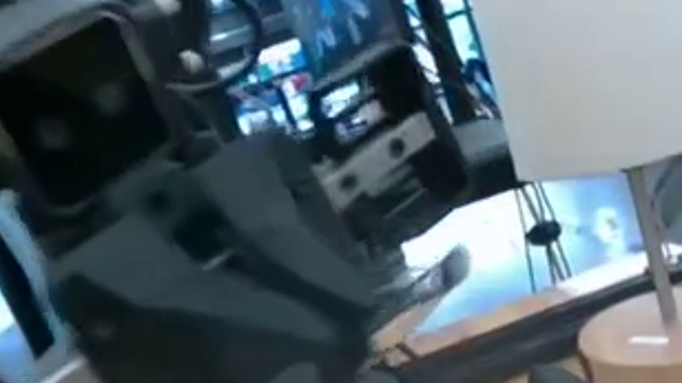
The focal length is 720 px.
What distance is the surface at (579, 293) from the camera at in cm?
About 69 cm
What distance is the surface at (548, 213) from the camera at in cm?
About 128 cm
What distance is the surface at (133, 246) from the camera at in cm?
About 17 cm
